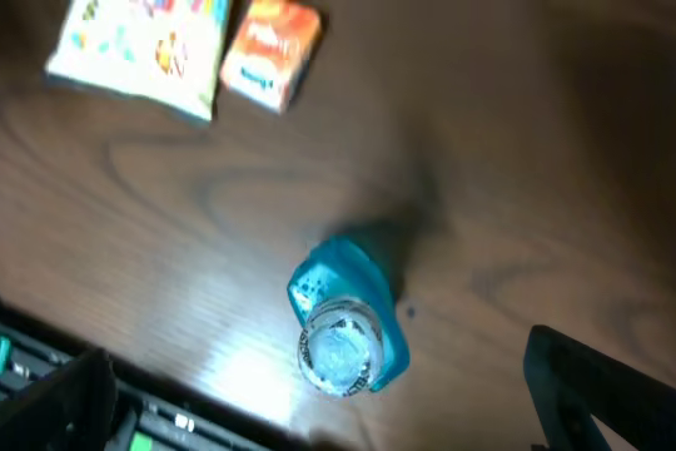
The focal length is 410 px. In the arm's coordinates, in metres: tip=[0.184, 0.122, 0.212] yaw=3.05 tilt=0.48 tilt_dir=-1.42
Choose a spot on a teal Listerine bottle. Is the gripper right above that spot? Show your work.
Teal Listerine bottle: at (352, 342)
Going straight down, the gripper lands at: (324, 323)
Gap right in the picture ≈ 0.011 m
Gap up in the picture ≈ -0.006 m
Picture right, in the arm's axes = (cos(yaw), sin(yaw)) = (cos(3.05), sin(3.05)) = (-0.996, 0.091)
Picture up, in the arm's axes = (-sin(yaw), cos(yaw)) = (-0.091, -0.996)
Move = gap right × picture right + gap up × picture up = 0.011 × (-0.996, 0.091) + (-0.006) × (-0.091, -0.996) = (-0.010, 0.007) m
Target = tip + move = (0.184, 0.122) + (-0.010, 0.007) = (0.174, 0.129) m
Distance to move = √((-0.010)² + 0.007²) = 0.012 m
Lined up (within 0.02 m)? 0.012 < 0.02, so yes
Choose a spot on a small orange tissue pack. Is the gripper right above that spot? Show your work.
Small orange tissue pack: at (279, 29)
Going straight down, the gripper lands at: (324, 323)
Gap right in the picture ≈ -0.044 m
Gap up in the picture ≈ 0.182 m
Picture right, in the arm's axes = (cos(yaw), sin(yaw)) = (cos(3.05), sin(3.05)) = (-0.996, 0.091)
Picture up, in the arm's axes = (-sin(yaw), cos(yaw)) = (-0.091, -0.996)
Move = gap right × picture right + gap up × picture up = -0.044 × (-0.996, 0.091) + 0.182 × (-0.091, -0.996) = (0.027, -0.185) m
Target = tip + move = (0.184, 0.122) + (0.027, -0.185) = (0.211, -0.063) m
Distance to move = √(0.027² + (-0.185)²) = 0.187 m
Lined up (within 0.02 m)? 0.187 ≥ 0.02, so no
